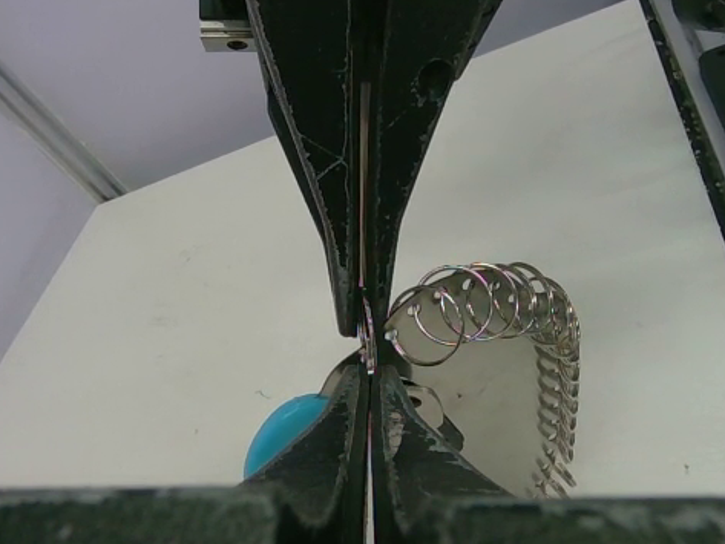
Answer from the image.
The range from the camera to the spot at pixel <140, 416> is 0.473 meters.
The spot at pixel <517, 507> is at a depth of 0.032 meters.
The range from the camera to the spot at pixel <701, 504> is 0.032 meters.
